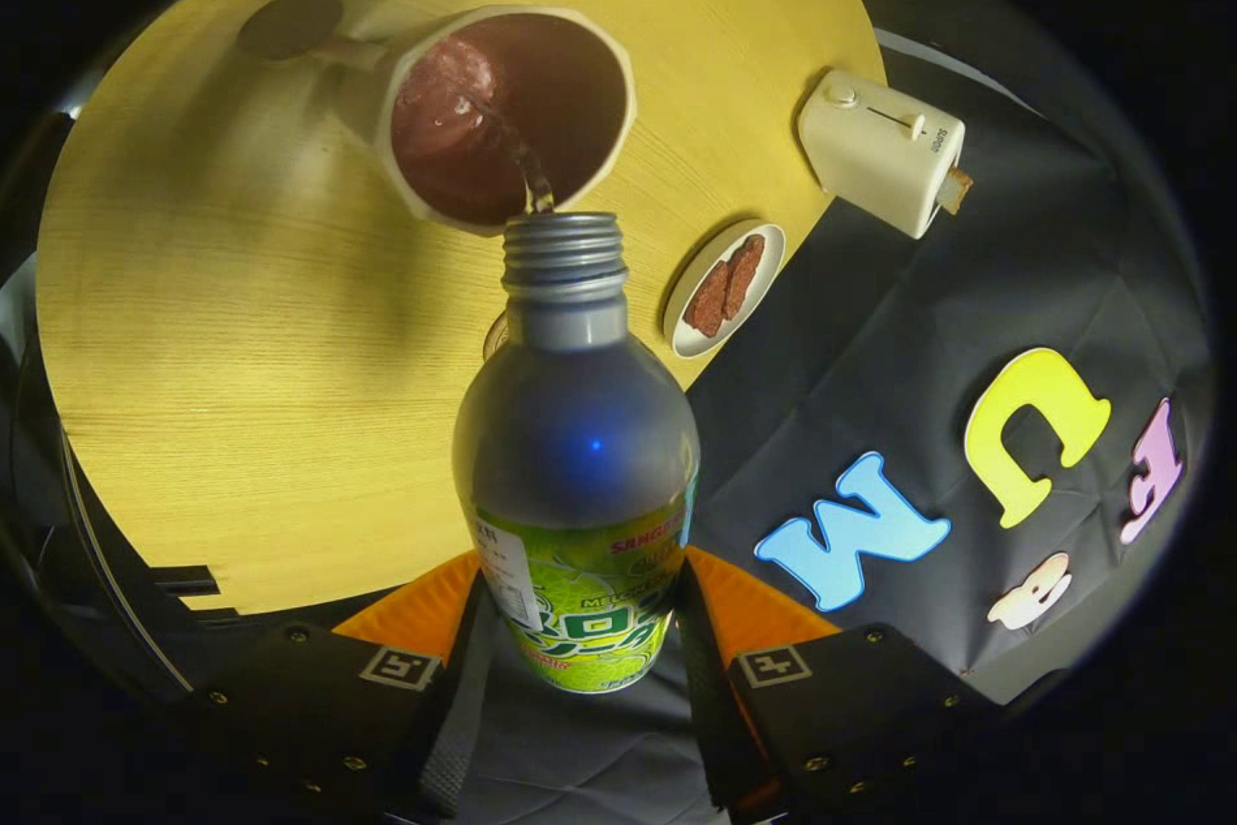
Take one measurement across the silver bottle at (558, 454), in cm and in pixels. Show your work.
Real size ≈ 5.8 cm
Edge pixels: (453, 454), (698, 454)
Apparent size = 698 - 453 = 245 px
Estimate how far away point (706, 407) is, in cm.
77.8
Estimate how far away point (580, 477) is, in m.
0.08
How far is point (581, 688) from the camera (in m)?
0.13
